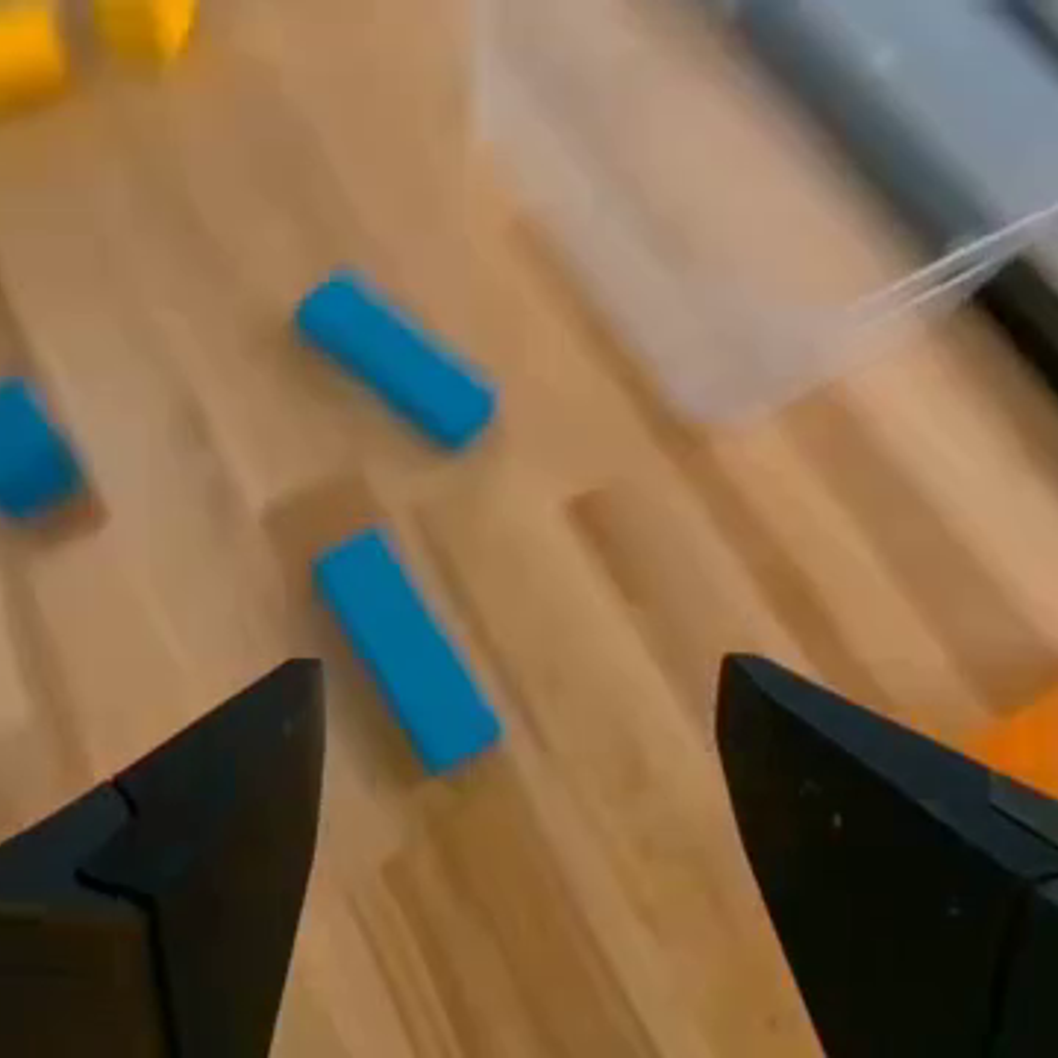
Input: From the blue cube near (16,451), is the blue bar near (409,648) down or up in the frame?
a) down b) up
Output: a)
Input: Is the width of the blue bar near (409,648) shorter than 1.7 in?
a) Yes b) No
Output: a)
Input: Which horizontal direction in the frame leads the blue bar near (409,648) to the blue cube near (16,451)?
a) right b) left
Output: b)
